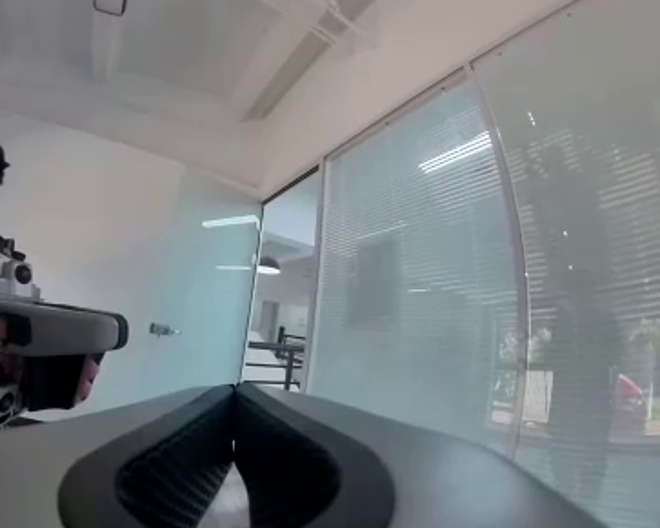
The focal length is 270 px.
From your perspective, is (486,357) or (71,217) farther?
(71,217)

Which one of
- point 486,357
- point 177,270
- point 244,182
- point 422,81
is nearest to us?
point 486,357

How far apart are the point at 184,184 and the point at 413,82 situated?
1638 mm

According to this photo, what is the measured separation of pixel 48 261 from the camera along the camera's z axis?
111.1 cm

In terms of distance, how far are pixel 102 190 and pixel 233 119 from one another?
1.480m

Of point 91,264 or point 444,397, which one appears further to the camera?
point 91,264

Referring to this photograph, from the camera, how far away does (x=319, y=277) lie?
156.9cm

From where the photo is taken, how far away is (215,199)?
1981 mm

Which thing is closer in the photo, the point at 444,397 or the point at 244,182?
the point at 444,397

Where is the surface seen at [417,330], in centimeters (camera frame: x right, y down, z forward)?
(34.1, 25.2, 108.9)

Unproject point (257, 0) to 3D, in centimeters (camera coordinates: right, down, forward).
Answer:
(-36.0, -183.3, 142.2)

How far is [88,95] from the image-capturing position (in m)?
1.441

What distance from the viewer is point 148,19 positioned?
129.5cm

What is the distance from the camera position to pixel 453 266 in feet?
3.408

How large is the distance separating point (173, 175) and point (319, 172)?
107.8cm

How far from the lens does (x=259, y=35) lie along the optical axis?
5.532ft

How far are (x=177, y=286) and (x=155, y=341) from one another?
1.349ft

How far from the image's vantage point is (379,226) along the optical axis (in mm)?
1332

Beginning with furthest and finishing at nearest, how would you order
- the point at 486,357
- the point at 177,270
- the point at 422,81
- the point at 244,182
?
the point at 244,182, the point at 177,270, the point at 422,81, the point at 486,357

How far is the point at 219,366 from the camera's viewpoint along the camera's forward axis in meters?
1.876

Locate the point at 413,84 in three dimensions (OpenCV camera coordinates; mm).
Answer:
(454, -853, 1246)

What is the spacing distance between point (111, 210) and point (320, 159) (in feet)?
4.780

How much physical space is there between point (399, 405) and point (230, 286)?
57.69 inches
